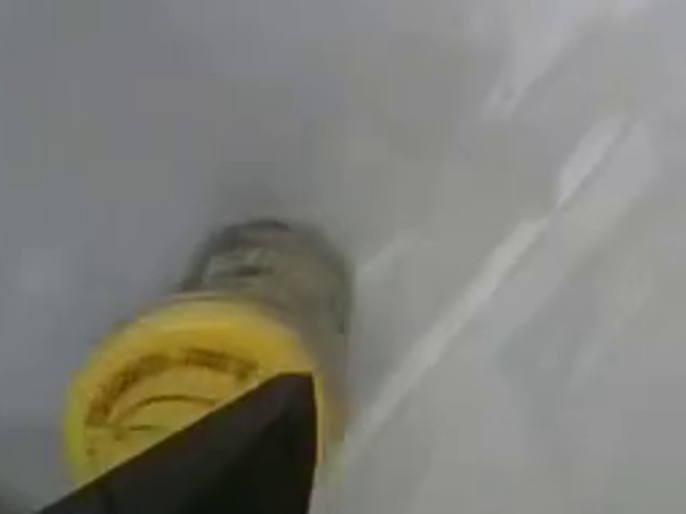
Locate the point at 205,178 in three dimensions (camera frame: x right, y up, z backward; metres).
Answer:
(-0.039, 0.023, -0.269)

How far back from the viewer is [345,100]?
0.262 metres

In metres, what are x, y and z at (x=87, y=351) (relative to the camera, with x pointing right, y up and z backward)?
(-0.077, -0.029, -0.282)

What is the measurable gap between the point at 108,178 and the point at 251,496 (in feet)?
0.662

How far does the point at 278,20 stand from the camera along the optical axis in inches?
10.19

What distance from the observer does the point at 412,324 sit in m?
0.274

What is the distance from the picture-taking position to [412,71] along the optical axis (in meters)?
0.259

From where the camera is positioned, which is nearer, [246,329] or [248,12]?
[246,329]

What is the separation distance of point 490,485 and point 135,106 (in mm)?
162

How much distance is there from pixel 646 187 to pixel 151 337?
6.44 inches

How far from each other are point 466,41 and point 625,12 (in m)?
0.049

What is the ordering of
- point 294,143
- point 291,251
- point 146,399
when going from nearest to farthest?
point 146,399 → point 291,251 → point 294,143

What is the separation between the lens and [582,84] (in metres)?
0.257

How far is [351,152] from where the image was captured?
26.5cm

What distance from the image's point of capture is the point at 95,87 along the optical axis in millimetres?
266

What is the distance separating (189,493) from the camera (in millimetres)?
74

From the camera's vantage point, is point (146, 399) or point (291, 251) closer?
point (146, 399)

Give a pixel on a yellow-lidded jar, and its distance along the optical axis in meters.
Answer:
(178,380), 0.167 meters
